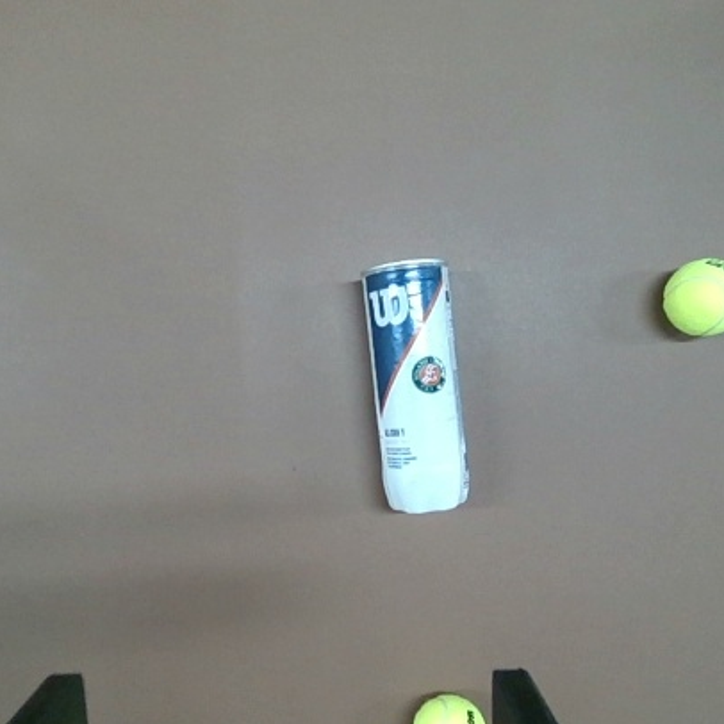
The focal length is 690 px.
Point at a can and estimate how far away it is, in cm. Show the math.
Location: (405, 293)
Endpoints: (403, 260), (429, 510)
Apparent size = √((429 - 403)² + (510 - 260)²) = 251 px
Actual size ≈ 20.9 cm
Distance = focal length × actual size / apparent size = 690 × 20.9 / 251 = 57.5 cm
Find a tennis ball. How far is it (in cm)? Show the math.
Location: (707, 293)
Endpoints: (706, 259), (706, 336)
Apparent size = 336 - 259 = 77 px
Actual size ≈ 6.5 cm
Distance = focal length × actual size / apparent size = 690 × 6.5 / 77 = 58.2 cm
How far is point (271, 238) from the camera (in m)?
0.632
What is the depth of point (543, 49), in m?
0.619
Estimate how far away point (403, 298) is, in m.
0.566
